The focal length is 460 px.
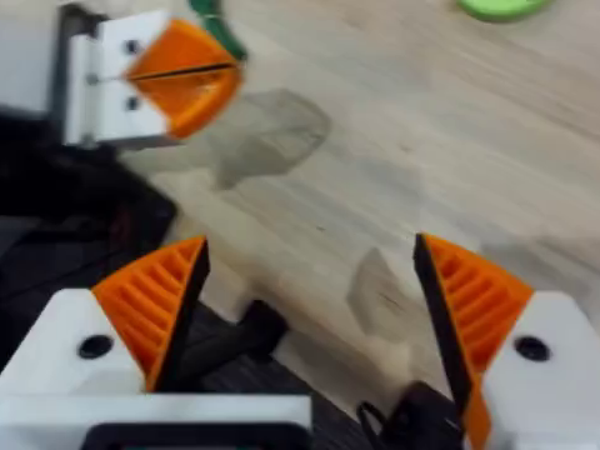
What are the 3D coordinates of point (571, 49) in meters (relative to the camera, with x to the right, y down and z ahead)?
(0.218, -0.141, 0.364)

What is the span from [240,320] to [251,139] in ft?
0.602

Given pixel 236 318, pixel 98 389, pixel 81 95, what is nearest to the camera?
pixel 98 389

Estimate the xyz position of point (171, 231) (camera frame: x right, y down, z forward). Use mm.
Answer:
(-138, 7, 494)

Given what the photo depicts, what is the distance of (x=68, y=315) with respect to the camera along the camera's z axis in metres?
0.178

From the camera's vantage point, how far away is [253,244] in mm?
461

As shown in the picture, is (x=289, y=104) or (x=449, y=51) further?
(x=289, y=104)

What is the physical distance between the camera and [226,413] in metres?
0.140

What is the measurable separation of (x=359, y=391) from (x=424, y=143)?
0.237 m

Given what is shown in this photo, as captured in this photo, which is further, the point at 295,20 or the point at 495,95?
the point at 295,20

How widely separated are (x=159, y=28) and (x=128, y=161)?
0.823ft

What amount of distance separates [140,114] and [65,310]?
5.97 inches

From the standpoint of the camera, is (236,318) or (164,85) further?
(236,318)

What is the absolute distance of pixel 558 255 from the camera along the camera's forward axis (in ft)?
1.214

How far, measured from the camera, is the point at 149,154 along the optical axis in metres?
0.503

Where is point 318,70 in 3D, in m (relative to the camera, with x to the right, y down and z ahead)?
(0.017, -0.148, 0.436)

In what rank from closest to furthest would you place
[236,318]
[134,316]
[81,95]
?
[134,316] → [81,95] → [236,318]

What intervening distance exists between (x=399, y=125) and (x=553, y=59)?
0.432 feet

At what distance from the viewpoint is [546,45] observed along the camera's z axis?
37.0 cm

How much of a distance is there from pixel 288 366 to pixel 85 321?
1.000 ft

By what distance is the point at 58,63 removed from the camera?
0.966 ft

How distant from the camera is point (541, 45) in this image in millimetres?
371

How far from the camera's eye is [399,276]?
413mm
